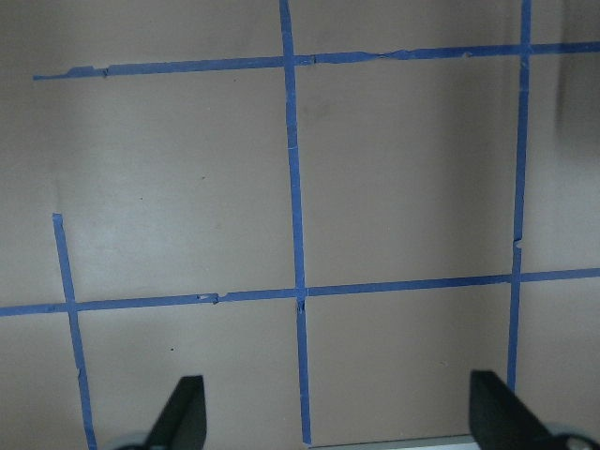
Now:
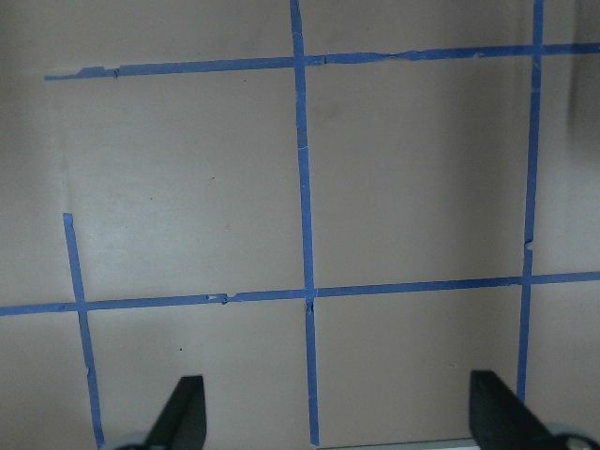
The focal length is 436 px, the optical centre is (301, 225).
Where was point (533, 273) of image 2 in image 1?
[523, 271]
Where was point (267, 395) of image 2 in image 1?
[259, 394]
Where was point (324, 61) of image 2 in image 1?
[314, 60]
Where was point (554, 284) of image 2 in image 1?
[543, 282]
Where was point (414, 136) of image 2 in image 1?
[404, 135]
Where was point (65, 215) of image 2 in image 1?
[54, 215]
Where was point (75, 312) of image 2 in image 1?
[65, 313]
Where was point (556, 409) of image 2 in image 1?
[546, 406]
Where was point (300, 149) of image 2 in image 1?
[290, 149]
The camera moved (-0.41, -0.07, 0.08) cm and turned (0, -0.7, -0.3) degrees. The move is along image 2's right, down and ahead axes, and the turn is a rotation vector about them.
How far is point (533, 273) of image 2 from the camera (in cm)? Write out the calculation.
In image 1: (523, 271)
Lens distortion: small
Corrected for the turn = (523, 271) rotated by (0, 0.7, 0.3) degrees = (530, 272)
Disparity in x = 530 - 533 = -3 px, too small to triangulate
Depth ≈ 47.4 cm
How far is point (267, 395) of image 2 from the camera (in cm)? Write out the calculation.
In image 1: (259, 394)
Lens distortion: small
Corrected for the turn = (259, 394) rotated by (0, 0.7, 0.3) degrees = (263, 394)
Disparity in x = 263 - 267 = -4 px, too small to triangulate
Depth ≈ 49.2 cm
